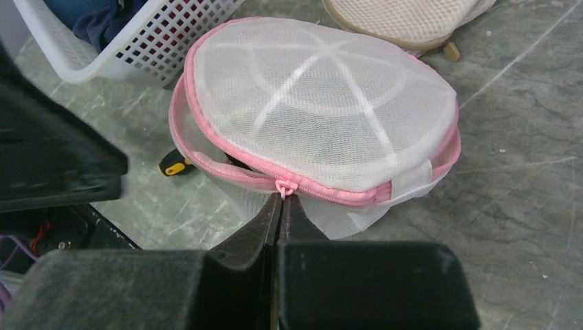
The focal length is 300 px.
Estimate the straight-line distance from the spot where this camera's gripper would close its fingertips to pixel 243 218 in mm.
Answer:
158

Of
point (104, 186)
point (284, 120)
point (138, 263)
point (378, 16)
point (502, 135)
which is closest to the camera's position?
point (138, 263)

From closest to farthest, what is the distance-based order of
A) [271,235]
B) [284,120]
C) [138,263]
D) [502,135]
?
[138,263]
[271,235]
[284,120]
[502,135]

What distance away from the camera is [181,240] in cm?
32.0

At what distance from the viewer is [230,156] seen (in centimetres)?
14.7

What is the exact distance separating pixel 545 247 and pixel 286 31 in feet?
0.777

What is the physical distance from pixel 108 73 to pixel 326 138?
26.3 cm

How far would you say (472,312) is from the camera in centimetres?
3.0

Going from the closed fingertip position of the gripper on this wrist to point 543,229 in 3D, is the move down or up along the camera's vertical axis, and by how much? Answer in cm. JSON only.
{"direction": "down", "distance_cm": 3.0}

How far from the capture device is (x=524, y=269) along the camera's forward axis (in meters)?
0.217

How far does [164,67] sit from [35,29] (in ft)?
0.429

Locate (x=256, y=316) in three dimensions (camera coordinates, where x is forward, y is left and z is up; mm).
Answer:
(59, 8, -31)

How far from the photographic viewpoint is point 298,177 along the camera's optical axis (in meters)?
0.139

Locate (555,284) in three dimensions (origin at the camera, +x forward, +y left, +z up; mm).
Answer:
(210, -184, -86)

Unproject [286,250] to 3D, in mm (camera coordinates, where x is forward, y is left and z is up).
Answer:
(34, 1, -10)

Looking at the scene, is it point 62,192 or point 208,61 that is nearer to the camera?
point 62,192

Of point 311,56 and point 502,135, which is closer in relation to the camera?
point 311,56

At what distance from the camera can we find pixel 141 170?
14.21 inches

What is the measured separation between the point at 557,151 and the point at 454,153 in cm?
13.1

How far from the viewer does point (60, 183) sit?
0.341 feet

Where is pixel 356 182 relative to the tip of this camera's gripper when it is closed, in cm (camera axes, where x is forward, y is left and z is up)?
(-0.8, -3.4, 1.0)

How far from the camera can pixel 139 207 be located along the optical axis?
34.9cm

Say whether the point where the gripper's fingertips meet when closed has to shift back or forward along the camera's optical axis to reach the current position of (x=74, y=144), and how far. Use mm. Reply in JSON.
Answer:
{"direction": "back", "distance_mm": 44}

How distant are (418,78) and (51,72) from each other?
557 mm

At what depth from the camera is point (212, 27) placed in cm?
34.7

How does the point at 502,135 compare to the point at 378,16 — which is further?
the point at 378,16

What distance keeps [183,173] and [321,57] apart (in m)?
0.240
